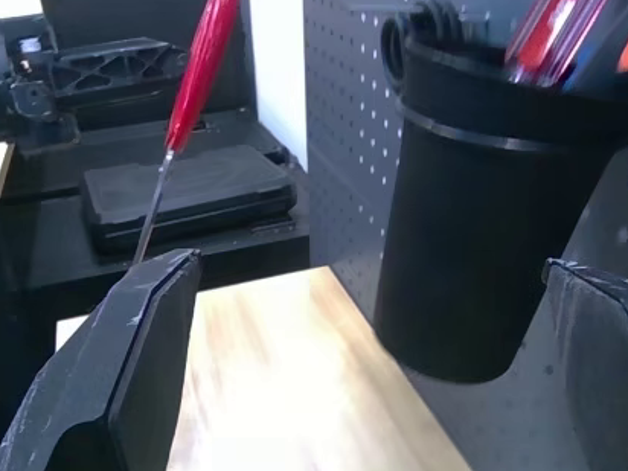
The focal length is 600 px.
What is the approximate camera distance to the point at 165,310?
10.9 cm

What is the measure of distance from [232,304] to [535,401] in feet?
1.17

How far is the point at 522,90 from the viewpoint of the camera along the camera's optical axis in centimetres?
17.8

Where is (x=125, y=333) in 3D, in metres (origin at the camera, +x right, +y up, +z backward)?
(-0.030, -0.015, -0.096)

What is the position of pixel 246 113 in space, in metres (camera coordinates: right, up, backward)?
(-0.177, 0.320, -1.592)

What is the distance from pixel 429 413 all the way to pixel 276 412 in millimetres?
124

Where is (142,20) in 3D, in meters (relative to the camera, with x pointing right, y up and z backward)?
(-0.392, 0.492, -1.393)

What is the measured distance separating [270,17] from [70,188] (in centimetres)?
57.1

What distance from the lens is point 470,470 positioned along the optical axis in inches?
17.25

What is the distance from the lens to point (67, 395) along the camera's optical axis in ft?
0.28

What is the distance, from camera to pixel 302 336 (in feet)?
1.91

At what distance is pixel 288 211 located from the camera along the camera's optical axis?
1.03 metres

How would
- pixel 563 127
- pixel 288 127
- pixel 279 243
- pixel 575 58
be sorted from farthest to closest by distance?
pixel 288 127, pixel 279 243, pixel 575 58, pixel 563 127

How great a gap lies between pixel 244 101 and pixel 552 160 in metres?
1.48

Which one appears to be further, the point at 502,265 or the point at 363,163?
the point at 363,163

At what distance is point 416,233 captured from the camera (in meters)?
0.22

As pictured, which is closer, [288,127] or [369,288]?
[369,288]

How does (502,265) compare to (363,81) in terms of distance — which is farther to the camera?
(363,81)

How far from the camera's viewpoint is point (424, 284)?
225 millimetres

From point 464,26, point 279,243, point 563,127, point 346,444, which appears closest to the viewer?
point 563,127

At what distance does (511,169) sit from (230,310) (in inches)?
18.25

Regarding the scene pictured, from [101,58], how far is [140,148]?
1.03 m

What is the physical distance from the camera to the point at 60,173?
1199 millimetres
